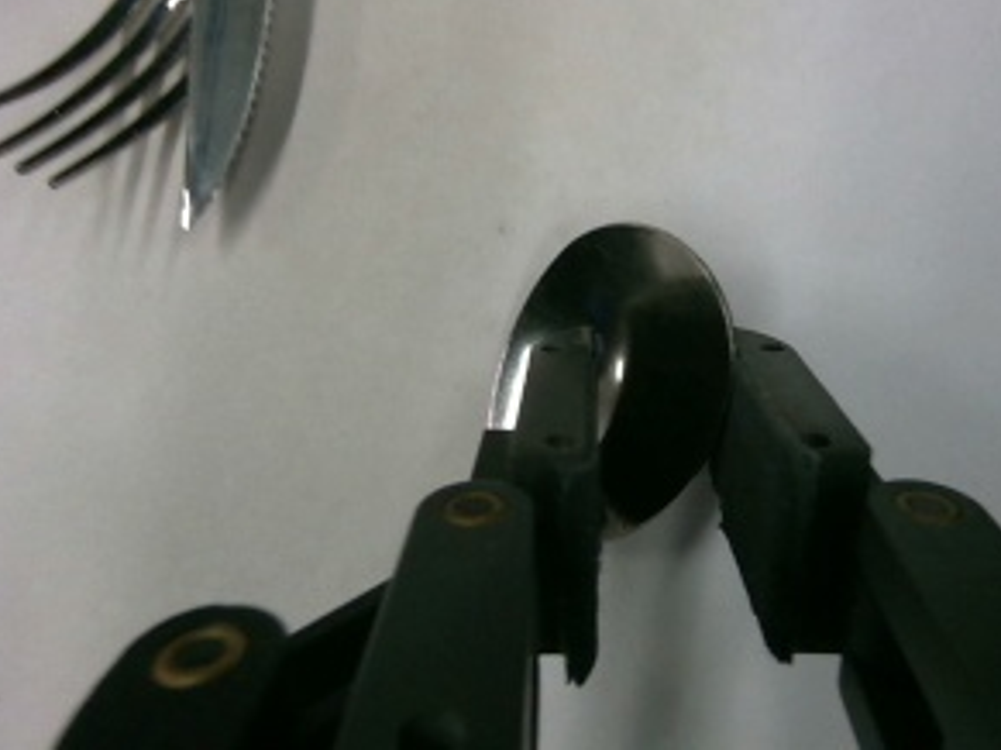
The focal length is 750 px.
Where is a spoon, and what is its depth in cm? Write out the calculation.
Pixel: (627, 287)
Opposite edges: (533, 289), (714, 448)
Size in the image = √((714 − 533)² + (448 − 289)²) = 241 px
Physical size ≈ 3.1 cm
Distance from the camera = focal length × physical size / size in the image = 750 × 3.1 / 241 = 9.6 cm
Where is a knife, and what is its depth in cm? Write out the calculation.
Pixel: (228, 1)
Opposite edges: (191, 73), (260, 79)
Size in the image = √((260 − 191)² + (79 − 73)²) = 69 px
Physical size ≈ 1.1 cm
Distance from the camera = focal length × physical size / size in the image = 750 × 1.1 / 69 = 12.0 cm
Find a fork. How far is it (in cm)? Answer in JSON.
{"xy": [146, 15], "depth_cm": 12.6}
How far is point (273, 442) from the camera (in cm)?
12.2
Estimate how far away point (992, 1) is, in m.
0.112
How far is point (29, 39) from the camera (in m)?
0.130
